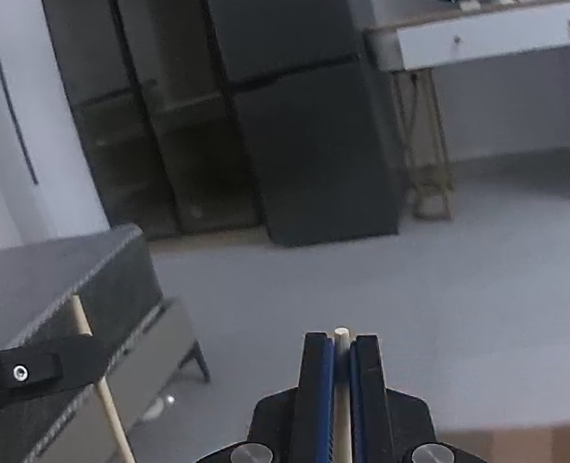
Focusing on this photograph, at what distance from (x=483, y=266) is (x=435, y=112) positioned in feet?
2.692

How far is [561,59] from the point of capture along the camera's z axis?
68.13 inches

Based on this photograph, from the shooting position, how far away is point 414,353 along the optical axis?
1.239 m

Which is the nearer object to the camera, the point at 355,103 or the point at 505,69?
the point at 355,103

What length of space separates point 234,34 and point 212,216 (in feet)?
2.588

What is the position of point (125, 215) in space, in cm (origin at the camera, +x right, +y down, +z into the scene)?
(-72.8, -6.7, 235.3)

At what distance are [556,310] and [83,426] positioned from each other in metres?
1.116

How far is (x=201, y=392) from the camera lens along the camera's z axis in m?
1.318

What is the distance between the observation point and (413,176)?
2.178m

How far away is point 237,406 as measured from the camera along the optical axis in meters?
1.232

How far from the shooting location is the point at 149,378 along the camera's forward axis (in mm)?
1127

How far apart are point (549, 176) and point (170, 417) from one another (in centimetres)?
170.1

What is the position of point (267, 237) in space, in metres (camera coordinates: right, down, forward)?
(-0.071, 0.025, 2.128)

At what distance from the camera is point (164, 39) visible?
1.917m

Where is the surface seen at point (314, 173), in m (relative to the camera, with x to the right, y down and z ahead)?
(0.104, -0.203, 1.863)

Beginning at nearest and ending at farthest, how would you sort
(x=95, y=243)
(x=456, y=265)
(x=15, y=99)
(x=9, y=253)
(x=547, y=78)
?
(x=95, y=243), (x=9, y=253), (x=456, y=265), (x=547, y=78), (x=15, y=99)

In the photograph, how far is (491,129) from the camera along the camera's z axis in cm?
212.4

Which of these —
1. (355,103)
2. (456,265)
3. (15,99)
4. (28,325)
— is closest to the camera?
(28,325)

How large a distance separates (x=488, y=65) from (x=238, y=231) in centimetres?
124.3

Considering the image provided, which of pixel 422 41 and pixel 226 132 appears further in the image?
pixel 226 132

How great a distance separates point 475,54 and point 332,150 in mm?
582

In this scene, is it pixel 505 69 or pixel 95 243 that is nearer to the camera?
pixel 95 243

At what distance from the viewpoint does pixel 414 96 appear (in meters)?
2.107
